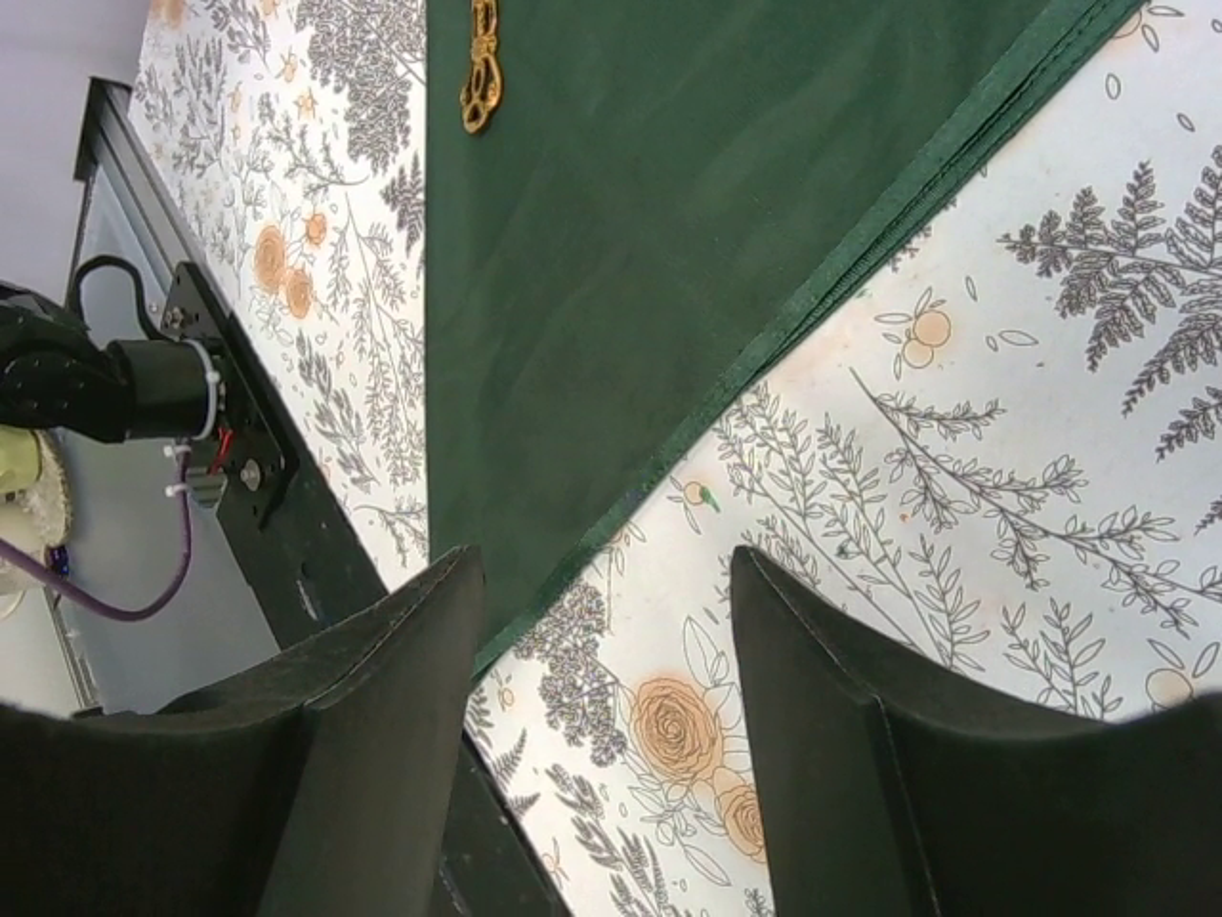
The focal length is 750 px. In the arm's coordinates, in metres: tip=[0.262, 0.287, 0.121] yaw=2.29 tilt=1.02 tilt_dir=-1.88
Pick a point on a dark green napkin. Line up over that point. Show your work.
Dark green napkin: at (690, 176)
Going straight down, the gripper lands at: (830, 517)
Error right in the image ≈ -0.049 m
Error up in the image ≈ 0.112 m
Image right, in the arm's axes = (cos(yaw), sin(yaw)) = (cos(2.29), sin(2.29)) = (-0.659, 0.752)
Image up, in the arm's axes = (-sin(yaw), cos(yaw)) = (-0.752, -0.659)
Move = error right * image right + error up * image up = -0.049 * (-0.659, 0.752) + 0.112 * (-0.752, -0.659) = (-0.052, -0.111) m
New position = tip + move = (0.262, 0.287) + (-0.052, -0.111) = (0.210, 0.176) m
Length of the move = sqrt((-0.052)^2 + (-0.111)^2) = 0.123 m
Lined up to begin with (within 0.02 m)? 0.123 >= 0.02, so no
